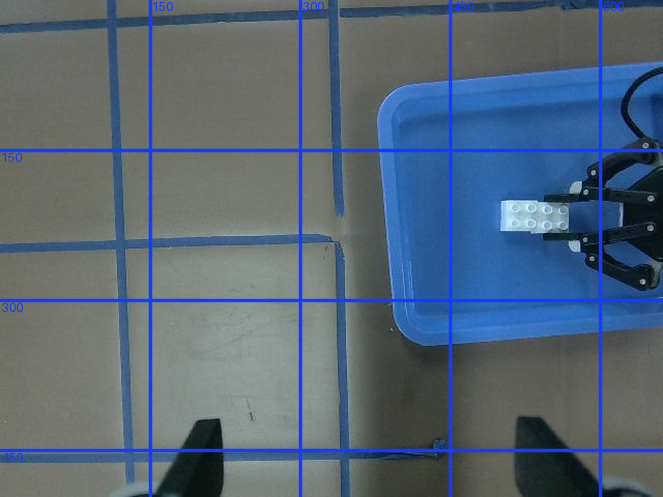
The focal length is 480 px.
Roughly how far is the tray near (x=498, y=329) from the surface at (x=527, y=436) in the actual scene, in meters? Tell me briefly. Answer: I get 0.373 metres.
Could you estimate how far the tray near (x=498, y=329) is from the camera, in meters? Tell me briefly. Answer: Around 0.490 metres.
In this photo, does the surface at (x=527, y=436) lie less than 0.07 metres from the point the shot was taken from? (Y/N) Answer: N
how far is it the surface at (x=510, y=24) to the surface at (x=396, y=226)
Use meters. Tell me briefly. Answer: Approximately 0.249 metres.
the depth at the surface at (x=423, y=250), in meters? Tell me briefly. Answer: Around 0.518 metres.
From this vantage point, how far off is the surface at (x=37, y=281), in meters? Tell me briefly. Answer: Roughly 0.532 metres from the viewpoint.
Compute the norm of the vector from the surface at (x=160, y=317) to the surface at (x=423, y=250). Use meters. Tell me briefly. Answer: Looks like 0.299 metres.
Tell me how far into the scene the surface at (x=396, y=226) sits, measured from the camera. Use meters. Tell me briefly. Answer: Estimated at 0.487 metres.
